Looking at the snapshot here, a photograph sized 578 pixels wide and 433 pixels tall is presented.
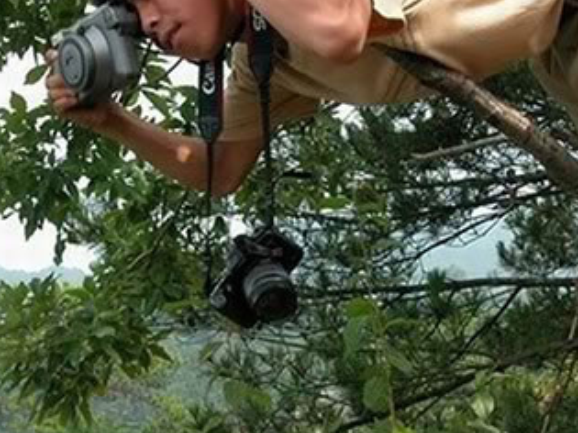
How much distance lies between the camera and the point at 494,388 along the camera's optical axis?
9.43ft

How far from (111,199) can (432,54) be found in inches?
67.4

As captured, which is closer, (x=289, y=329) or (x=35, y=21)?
(x=35, y=21)

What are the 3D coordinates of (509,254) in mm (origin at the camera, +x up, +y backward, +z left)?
(-151, -5094, -880)

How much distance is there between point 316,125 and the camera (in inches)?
157

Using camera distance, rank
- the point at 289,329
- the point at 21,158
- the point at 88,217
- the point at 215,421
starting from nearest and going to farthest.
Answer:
1. the point at 215,421
2. the point at 21,158
3. the point at 88,217
4. the point at 289,329

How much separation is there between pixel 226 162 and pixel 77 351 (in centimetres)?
80

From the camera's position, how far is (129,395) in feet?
65.0

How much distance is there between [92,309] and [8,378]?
0.26 metres

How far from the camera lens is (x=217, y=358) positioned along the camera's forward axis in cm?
473

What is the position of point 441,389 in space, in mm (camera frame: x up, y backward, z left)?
(-536, -3927, -470)

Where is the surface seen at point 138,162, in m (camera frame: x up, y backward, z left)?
(0.15, -3.42, 0.41)

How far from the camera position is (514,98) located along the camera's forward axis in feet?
14.9

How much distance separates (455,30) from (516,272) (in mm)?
3367

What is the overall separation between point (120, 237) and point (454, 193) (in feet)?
6.23

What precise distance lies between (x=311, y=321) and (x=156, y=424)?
3.63ft

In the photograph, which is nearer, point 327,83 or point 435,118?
point 327,83

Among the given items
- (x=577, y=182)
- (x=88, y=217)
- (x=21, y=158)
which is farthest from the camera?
(x=88, y=217)

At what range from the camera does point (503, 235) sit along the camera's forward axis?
207 inches

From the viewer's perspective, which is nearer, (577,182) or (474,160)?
(577,182)

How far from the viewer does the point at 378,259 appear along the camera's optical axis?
478 cm

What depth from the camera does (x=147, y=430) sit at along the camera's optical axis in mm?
5156

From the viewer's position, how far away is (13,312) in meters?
3.04
